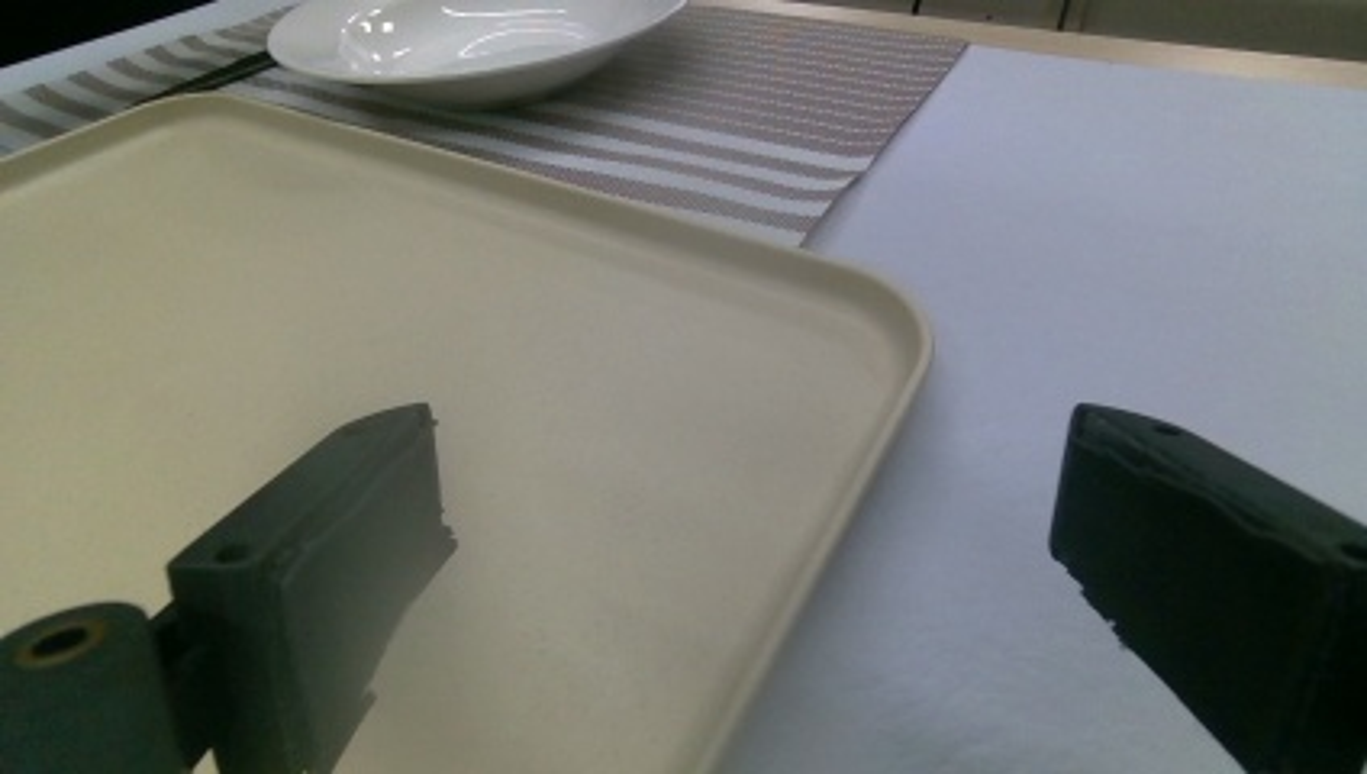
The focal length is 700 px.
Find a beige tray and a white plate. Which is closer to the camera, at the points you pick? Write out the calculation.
Beige tray: pixel (282, 272), depth ≈ 23.6 cm
White plate: pixel (462, 53), depth ≈ 37.9 cm
Comparison: 23.6 < 37.9
Closer to the camera: beige tray
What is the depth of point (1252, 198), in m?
0.235
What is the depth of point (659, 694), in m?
0.130
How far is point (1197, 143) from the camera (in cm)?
26.2
